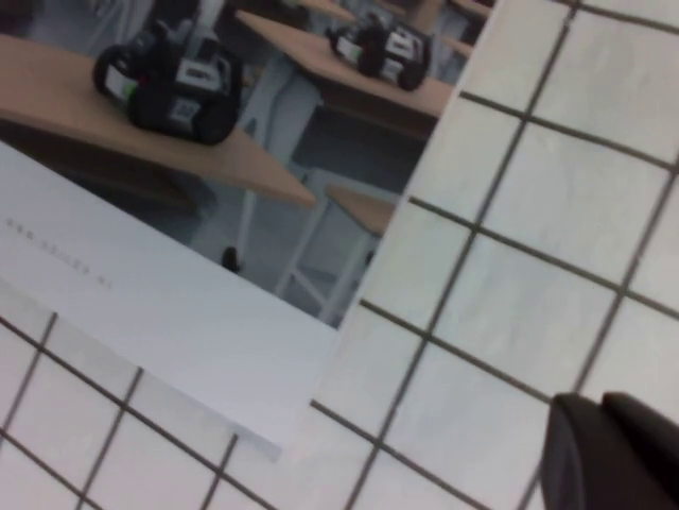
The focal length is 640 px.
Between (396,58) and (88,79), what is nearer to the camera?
(396,58)

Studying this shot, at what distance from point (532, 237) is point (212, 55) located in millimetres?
139

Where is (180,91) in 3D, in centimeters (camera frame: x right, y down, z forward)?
(-6.1, -6.9, 25.1)

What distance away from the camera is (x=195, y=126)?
251 millimetres

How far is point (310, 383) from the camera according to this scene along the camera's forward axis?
0.226 meters

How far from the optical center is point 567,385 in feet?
0.663

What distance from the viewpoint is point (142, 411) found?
251mm

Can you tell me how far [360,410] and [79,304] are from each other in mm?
125

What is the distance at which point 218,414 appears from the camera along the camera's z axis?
23.9cm

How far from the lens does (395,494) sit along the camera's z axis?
21.6 cm

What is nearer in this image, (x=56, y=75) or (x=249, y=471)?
(x=249, y=471)

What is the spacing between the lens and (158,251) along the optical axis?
252 mm

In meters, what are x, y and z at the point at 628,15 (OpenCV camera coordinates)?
(0.094, -0.082, 0.209)

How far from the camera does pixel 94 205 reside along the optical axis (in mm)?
263

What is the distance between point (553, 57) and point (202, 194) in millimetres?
134

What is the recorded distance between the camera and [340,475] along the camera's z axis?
8.76 inches

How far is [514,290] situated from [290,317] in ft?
0.256

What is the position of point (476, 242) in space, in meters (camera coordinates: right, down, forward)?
(0.047, -0.009, 0.216)

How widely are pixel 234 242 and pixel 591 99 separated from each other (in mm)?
132

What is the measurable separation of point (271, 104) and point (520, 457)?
0.151 m
